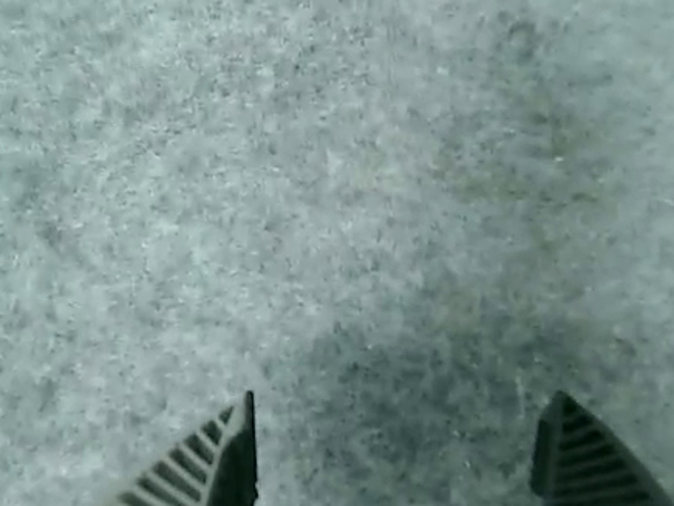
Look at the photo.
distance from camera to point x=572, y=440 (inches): 4.1
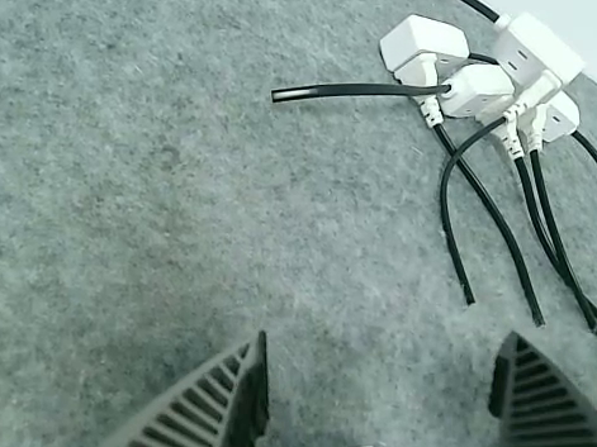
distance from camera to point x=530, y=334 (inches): 11.7
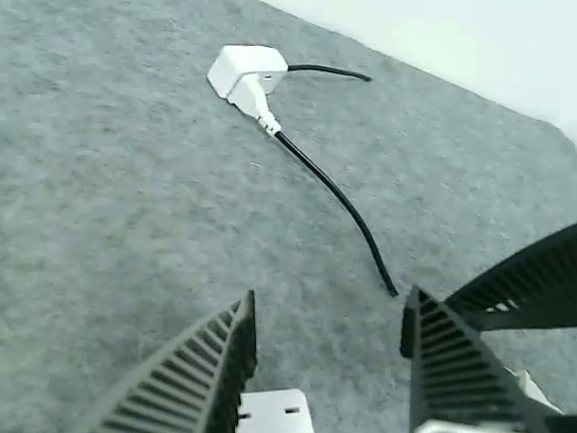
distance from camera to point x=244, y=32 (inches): 14.7
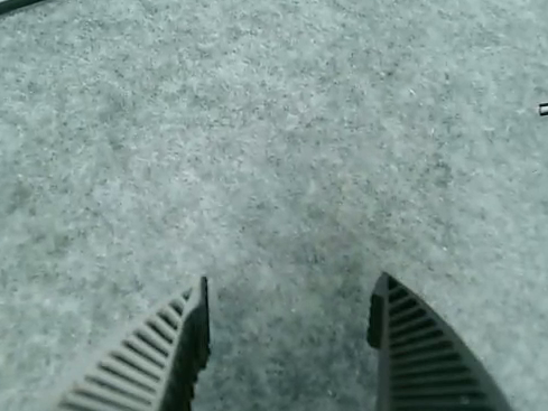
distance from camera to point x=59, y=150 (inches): 6.8
